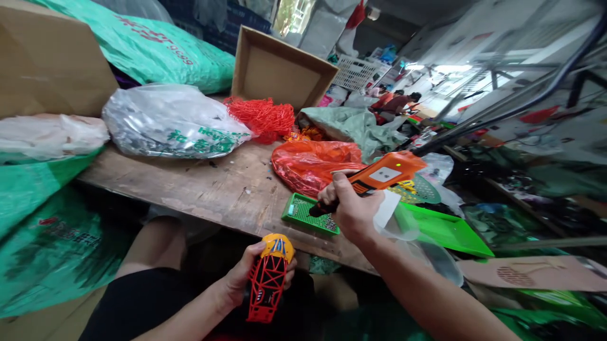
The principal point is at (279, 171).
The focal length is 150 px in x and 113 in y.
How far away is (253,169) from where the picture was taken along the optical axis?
0.455 m

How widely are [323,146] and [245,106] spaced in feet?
0.957

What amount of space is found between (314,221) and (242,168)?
0.270 m

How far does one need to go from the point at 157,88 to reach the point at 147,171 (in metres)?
0.255

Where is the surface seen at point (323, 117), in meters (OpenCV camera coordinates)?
(0.170, -0.277, 0.581)

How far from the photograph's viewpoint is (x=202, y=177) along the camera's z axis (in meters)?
0.372

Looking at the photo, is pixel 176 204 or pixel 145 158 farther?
pixel 145 158

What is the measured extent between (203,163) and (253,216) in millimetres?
229

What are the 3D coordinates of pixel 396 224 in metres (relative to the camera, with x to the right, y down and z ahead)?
(0.372, 0.227, 0.480)

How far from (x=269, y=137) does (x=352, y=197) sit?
0.437m

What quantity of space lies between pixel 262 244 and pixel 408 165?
10.78 inches

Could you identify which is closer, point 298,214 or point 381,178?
point 381,178

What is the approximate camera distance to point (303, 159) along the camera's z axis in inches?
16.31

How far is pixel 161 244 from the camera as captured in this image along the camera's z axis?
0.380m

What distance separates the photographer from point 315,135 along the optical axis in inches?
27.34

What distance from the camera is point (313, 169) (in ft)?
1.483

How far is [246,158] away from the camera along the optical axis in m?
0.481

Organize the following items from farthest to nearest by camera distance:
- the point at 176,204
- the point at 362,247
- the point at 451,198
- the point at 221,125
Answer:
the point at 451,198 → the point at 221,125 → the point at 176,204 → the point at 362,247

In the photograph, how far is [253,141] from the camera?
1.794 ft

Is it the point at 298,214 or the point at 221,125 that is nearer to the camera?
the point at 298,214

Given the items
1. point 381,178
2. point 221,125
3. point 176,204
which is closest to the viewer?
point 381,178

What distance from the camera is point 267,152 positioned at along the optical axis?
54.2 centimetres

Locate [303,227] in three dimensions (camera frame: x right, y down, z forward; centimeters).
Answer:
(5.6, 18.1, 36.3)
